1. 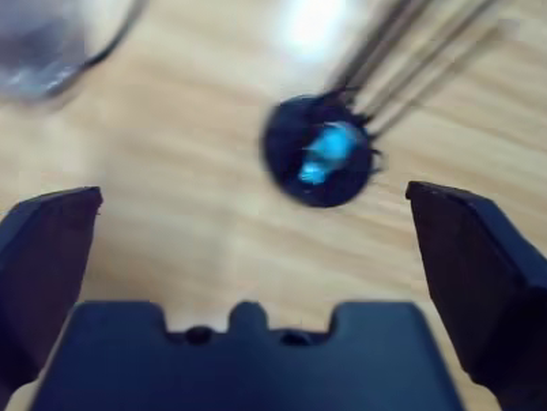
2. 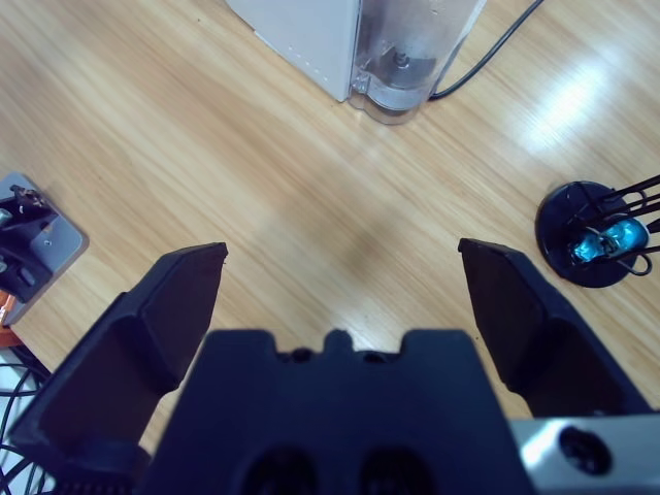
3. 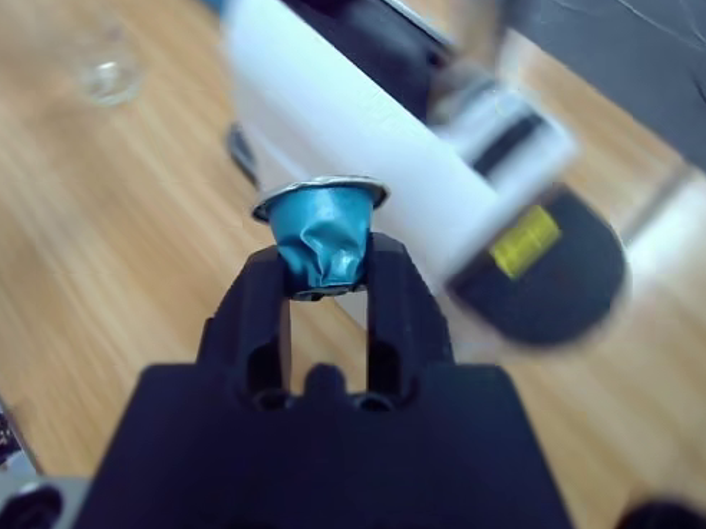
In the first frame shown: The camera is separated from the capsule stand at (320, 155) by 32.3 cm.
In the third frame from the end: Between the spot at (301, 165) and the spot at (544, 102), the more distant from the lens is the spot at (544, 102).
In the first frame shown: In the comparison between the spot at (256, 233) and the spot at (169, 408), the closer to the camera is the spot at (169, 408).
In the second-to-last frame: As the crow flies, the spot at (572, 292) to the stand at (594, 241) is 6.0 cm.
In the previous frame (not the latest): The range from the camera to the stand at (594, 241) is 27.3 cm.
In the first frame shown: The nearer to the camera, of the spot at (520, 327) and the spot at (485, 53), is the spot at (520, 327).
